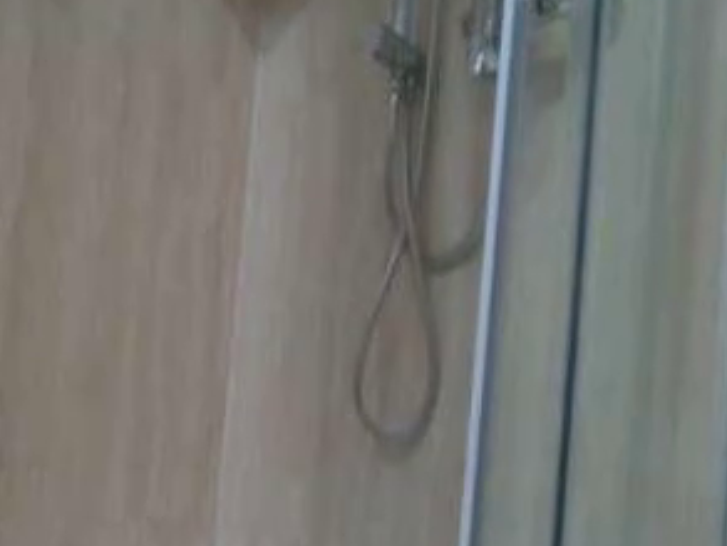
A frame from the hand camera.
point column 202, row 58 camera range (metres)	1.47
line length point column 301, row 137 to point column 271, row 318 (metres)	0.24
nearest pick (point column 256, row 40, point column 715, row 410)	point column 715, row 410
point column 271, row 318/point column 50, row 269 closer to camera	point column 50, row 269
